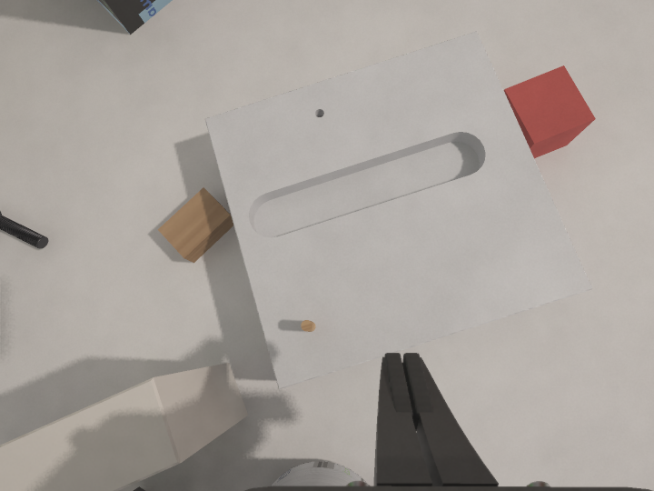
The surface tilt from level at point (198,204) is 0°.
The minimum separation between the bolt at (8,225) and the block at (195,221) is 0.07 m.
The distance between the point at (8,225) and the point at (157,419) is 0.18 m.
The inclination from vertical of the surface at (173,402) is 0°.
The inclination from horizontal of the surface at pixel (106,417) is 0°.
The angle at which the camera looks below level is 78°.
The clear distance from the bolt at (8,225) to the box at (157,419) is 0.11 m.
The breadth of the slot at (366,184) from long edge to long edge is 0.02 m.
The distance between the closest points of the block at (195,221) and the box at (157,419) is 0.06 m.
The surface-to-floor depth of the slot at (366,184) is 0.01 m.
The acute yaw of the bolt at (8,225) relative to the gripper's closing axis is 25°.
